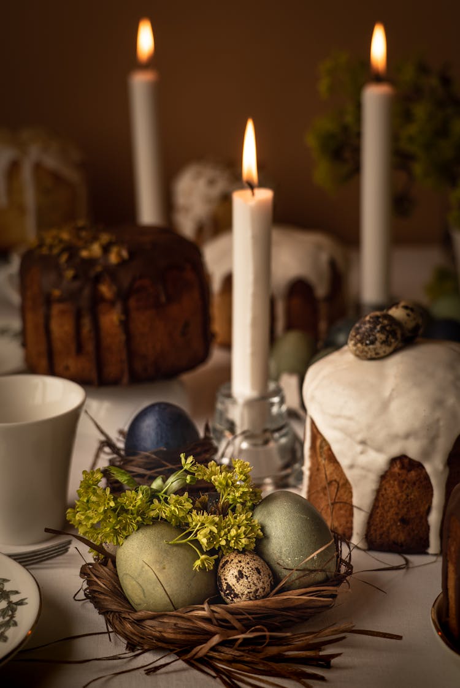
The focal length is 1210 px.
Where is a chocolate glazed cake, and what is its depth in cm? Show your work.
Position in the image: (114, 304)
Endpoints: (22, 301), (208, 308)
Size in the image = √((208 − 22)² + (308 − 301)²) = 186 px
True size ≈ 13.1 cm
Distance from the camera = focal length × true size / size in the image = 1210 × 13.1 / 186 = 85.2 cm
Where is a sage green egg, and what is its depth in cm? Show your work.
Position in the image: (161, 570)
Endpoints: (122, 543), (203, 600)
Size in the image = √((203 − 122)² + (600 − 543)²) = 99 px
True size ≈ 5.2 cm
Distance from the camera = focal length × true size / size in the image = 1210 × 5.2 / 99 = 63.6 cm
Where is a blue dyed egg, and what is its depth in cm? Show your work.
Position in the image: (160, 429)
Endpoints: (126, 437), (192, 421)
Size in the image = √((192 − 126)² + (437 − 421)²) = 68 px
True size ≈ 4.2 cm
Distance from the camera = focal length × true size / size in the image = 1210 × 4.2 / 68 = 74.7 cm
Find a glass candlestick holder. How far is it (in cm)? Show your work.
Position in the image: (259, 437)
Endpoints: (220, 387), (296, 486)
Size in the image = √((296 − 220)² + (486 − 387)²) = 125 px
True size ≈ 8.3 cm
Distance from the camera = focal length × true size / size in the image = 1210 × 8.3 / 125 = 80.3 cm
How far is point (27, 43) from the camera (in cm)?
127.4
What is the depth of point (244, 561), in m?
0.633
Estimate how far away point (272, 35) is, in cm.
126.0
